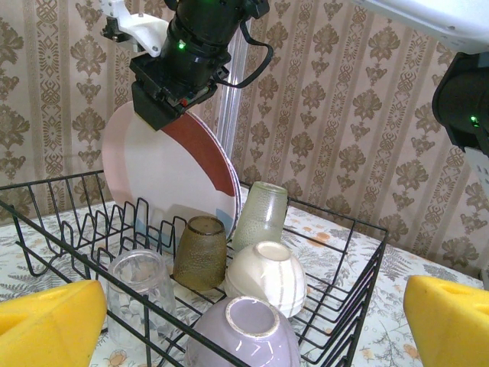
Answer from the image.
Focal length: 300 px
Would someone who claims the dish rack at (x=92, y=240) lies right of the image centre be mistaken?
=> yes
Would a person facing the camera need to reach to their right to get the dish rack at (x=92, y=240)?
=> yes
